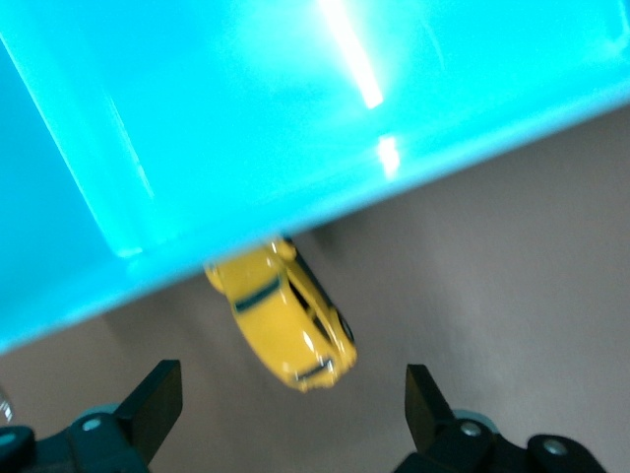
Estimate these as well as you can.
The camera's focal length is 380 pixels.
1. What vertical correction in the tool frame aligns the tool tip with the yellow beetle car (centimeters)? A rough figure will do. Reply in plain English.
Shift 2 centimeters up to line up.
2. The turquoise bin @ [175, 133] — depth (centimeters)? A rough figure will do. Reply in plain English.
Roughly 21 centimeters.
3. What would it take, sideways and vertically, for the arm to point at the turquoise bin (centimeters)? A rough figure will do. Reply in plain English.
7 centimeters to the left and 12 centimeters up, roughly.
